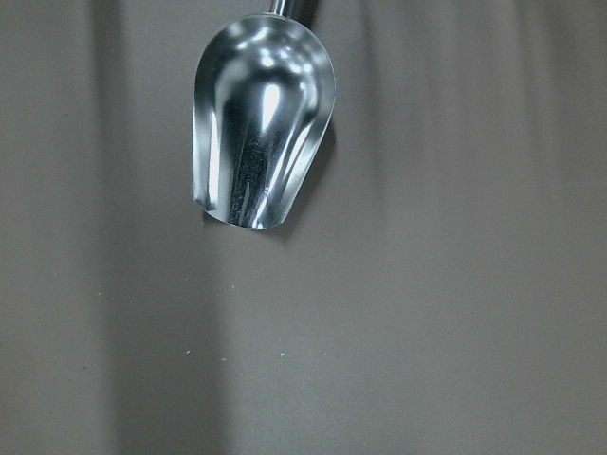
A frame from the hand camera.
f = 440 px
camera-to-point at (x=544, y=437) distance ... 34.0 cm.
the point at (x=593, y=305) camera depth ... 34.1 cm.
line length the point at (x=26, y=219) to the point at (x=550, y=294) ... 40.6 cm.
